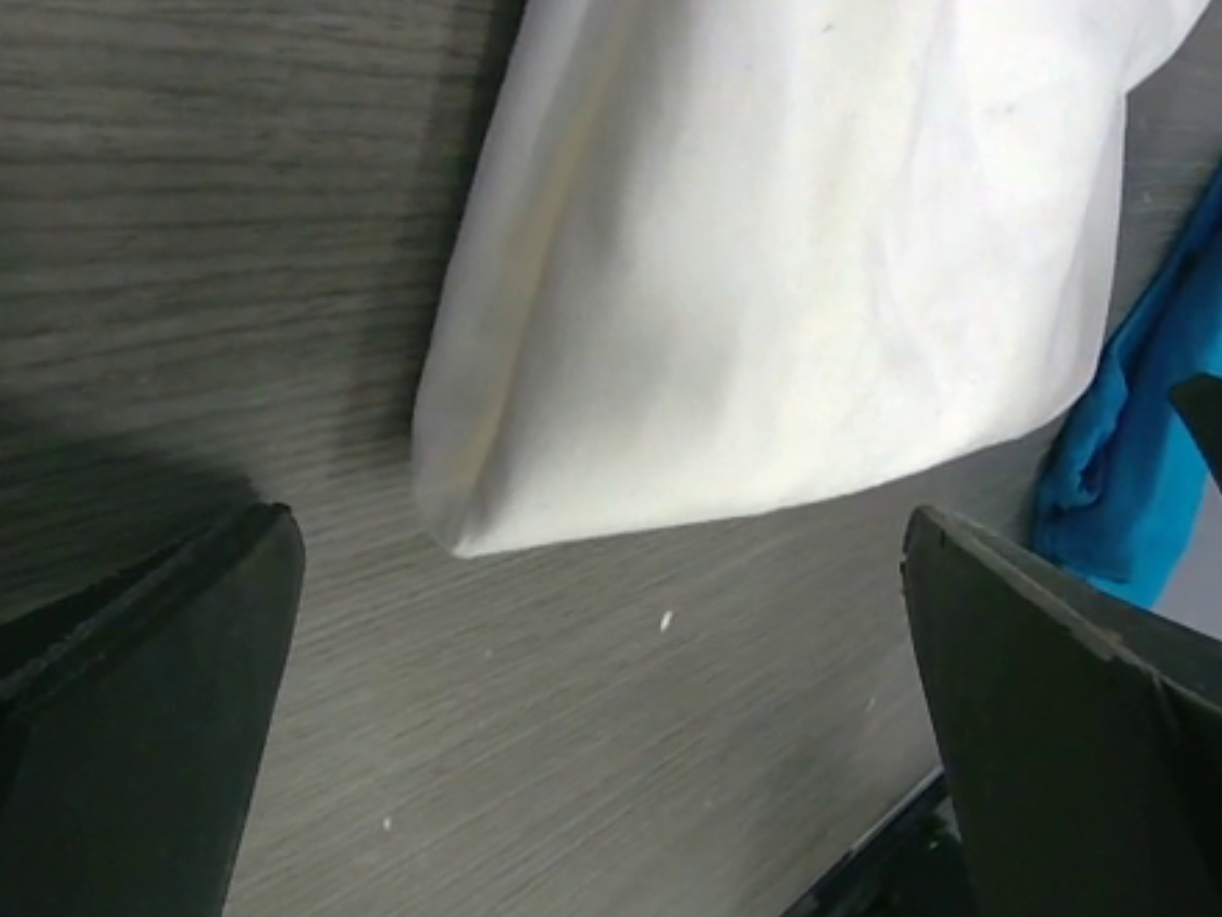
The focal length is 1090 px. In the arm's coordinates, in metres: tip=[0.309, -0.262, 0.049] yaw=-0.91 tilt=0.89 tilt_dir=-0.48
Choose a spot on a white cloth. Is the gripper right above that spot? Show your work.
White cloth: pixel (781, 257)
Spot straight below the gripper: (542, 492)
Error right in the picture ≈ 0.045 m
Error up in the picture ≈ 0.023 m
Picture right, in the arm's axes = (cos(yaw), sin(yaw)) = (cos(-0.91), sin(-0.91)) = (0.614, -0.790)
Picture up, in the arm's axes = (-sin(yaw), cos(yaw)) = (0.790, 0.614)
Move = error right * picture right + error up * picture up = 0.045 * (0.614, -0.790) + 0.023 * (0.790, 0.614) = (0.046, -0.021) m
Goal = tip + move = (0.309, -0.262) + (0.046, -0.021) = (0.355, -0.283) m
Length of the move = sqrt(0.046^2 + (-0.021)^2) = 0.051 m
Lined up (within 0.02 m)? 0.051 >= 0.02, so no
